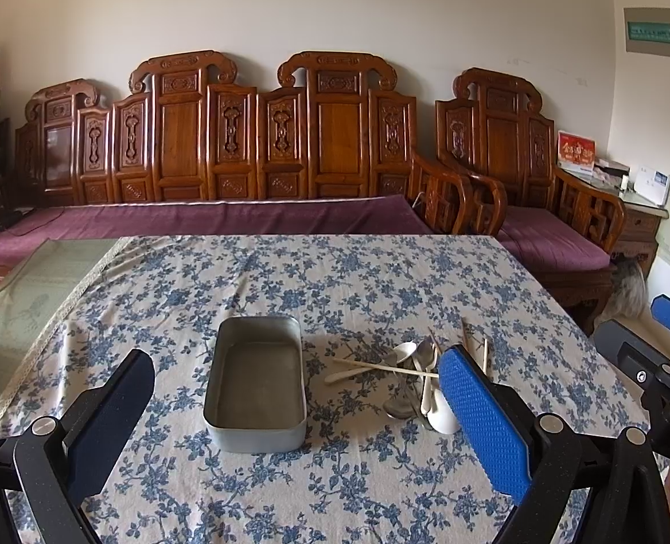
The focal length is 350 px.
Is the blue-flowered tablecloth at (298, 492) or is the empty rectangular metal tin at (256, 383) the farther one from the camera?
Answer:
empty rectangular metal tin
For this photo, is the spot at pixel (195, 302) or the spot at pixel (116, 67) closer to the camera?
Answer:
spot at pixel (195, 302)
In this image, which is closer: the spot at pixel (506, 323) or the spot at pixel (162, 77)?
Answer:
spot at pixel (506, 323)
